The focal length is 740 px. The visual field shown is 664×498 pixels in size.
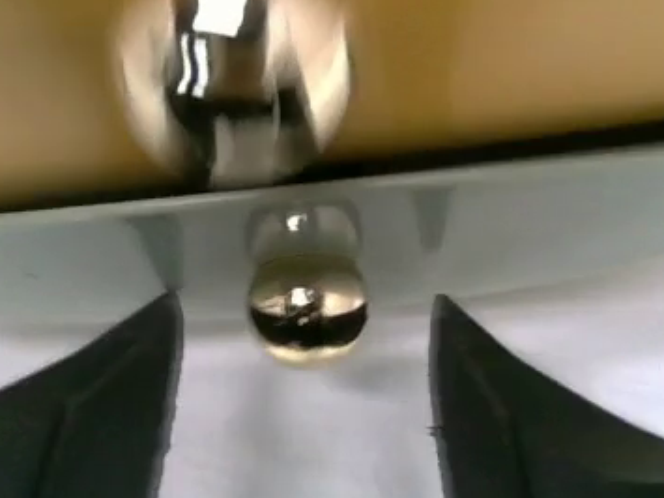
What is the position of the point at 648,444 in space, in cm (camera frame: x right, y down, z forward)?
(3.4, 2.1, 7.8)

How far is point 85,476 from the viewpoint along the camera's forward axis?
0.325ft

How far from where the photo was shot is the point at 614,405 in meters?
0.18

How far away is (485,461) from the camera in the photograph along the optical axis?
0.10m

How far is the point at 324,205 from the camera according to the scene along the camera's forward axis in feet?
0.35

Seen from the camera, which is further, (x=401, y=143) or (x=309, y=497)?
(x=309, y=497)

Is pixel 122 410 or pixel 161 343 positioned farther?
pixel 161 343

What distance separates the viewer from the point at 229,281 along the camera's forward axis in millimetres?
136

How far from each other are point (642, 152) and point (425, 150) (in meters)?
0.03

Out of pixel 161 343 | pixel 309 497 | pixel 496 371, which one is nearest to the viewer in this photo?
pixel 496 371

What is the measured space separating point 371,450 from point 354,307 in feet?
0.25

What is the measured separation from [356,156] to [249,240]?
2.5 centimetres

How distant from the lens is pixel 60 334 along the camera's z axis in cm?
20.0

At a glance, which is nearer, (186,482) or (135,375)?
(135,375)

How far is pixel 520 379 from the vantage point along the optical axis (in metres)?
0.10

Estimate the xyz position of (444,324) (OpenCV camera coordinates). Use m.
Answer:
(0.021, 0.014, 0.136)

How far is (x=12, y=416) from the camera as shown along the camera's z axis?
0.09 meters

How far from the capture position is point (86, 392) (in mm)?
99

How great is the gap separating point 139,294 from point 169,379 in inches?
0.73

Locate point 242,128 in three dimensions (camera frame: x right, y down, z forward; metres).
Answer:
(-0.010, -0.014, 0.085)

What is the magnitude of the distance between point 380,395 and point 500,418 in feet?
0.32

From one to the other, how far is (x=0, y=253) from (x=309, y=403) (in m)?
0.09

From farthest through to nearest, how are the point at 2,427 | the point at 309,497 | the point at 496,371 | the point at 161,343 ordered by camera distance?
1. the point at 309,497
2. the point at 161,343
3. the point at 496,371
4. the point at 2,427
